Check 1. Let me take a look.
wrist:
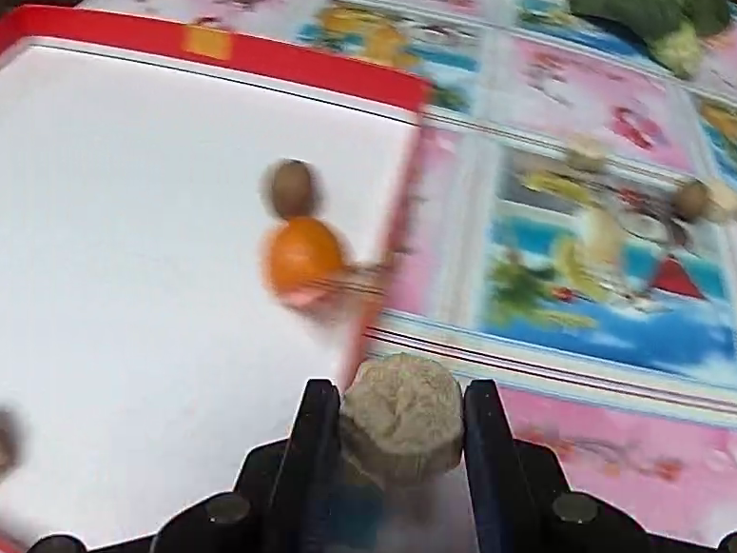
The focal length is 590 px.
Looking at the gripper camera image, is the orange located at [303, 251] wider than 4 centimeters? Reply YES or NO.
NO.
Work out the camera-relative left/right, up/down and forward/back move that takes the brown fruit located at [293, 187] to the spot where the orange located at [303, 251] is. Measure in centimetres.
1.0 centimeters right, 2.5 centimeters down, 3.3 centimeters back.
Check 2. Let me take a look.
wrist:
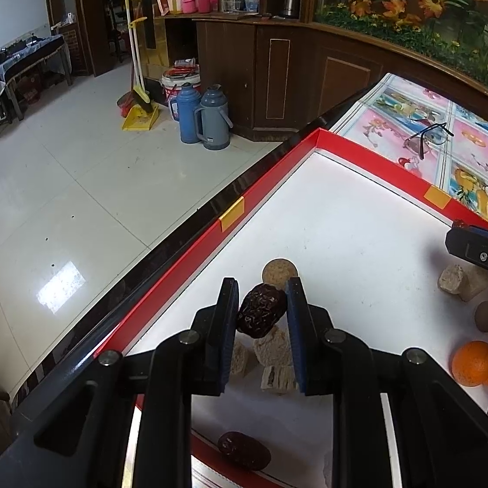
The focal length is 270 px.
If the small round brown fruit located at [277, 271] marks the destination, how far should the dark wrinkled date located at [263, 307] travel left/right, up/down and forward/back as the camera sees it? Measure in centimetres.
0.9 centimeters right, 0.8 centimeters up, 4.0 centimeters forward.
